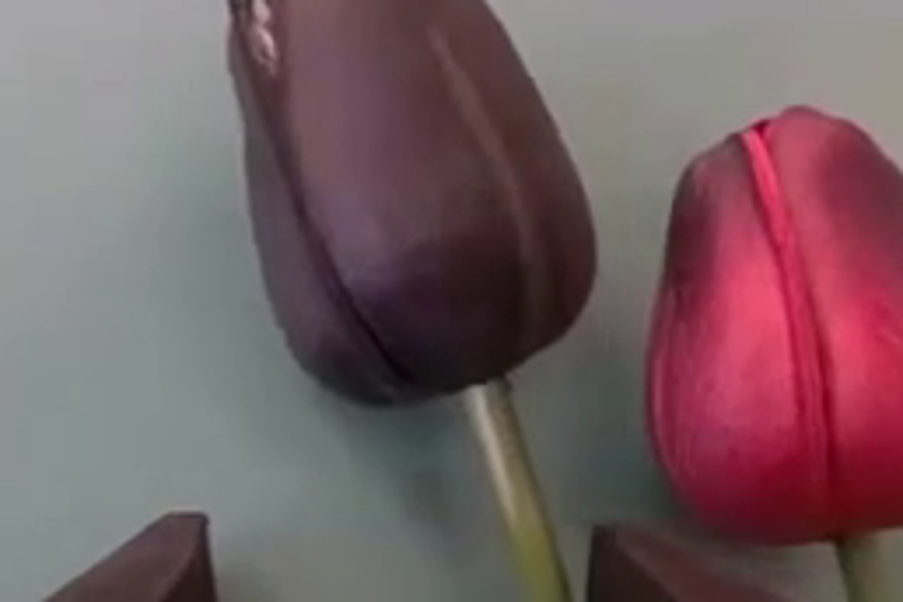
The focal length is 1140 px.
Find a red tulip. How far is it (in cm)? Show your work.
Location: (834, 404)
Edges: (829, 117), (829, 537)
Apparent span = 537 - 117 = 420 px
True span: about 3.9 cm
Depth = focal length * true span / apparent span = 1140 * 3.9 / 420 = 10.6 cm
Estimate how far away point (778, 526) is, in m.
0.105
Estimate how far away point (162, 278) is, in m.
0.111
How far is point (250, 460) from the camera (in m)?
0.107
